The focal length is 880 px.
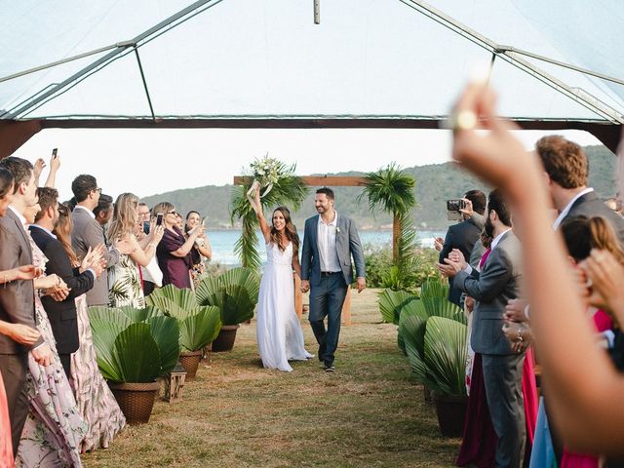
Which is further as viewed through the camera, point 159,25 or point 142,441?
point 159,25

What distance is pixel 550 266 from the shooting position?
96 centimetres

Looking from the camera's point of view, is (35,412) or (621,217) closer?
(621,217)

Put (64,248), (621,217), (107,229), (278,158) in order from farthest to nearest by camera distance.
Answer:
(278,158), (107,229), (64,248), (621,217)

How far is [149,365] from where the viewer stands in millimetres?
7109

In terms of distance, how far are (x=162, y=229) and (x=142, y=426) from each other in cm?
213

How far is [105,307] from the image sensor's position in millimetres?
7285

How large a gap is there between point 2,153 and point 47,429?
17.1 ft

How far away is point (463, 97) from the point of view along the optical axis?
3.00ft

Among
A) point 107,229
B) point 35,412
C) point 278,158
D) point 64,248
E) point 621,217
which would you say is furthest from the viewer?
point 278,158

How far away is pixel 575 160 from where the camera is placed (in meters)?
3.52

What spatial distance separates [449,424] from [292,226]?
4950 millimetres

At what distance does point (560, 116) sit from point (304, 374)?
434cm

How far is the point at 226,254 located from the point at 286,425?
6387cm

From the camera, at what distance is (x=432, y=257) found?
24.8 metres

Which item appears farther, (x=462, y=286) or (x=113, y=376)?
(x=113, y=376)

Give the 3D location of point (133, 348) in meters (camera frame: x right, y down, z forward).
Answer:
(-1.41, 0.90, 6.95)

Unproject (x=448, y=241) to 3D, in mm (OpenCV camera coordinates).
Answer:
(1316, 70, 8500)

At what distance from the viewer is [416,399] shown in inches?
339

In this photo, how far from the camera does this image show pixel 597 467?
289cm

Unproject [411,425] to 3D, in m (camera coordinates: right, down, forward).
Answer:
(0.84, 1.61, 7.45)

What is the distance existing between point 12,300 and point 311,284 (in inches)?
256

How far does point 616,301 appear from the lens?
125 cm
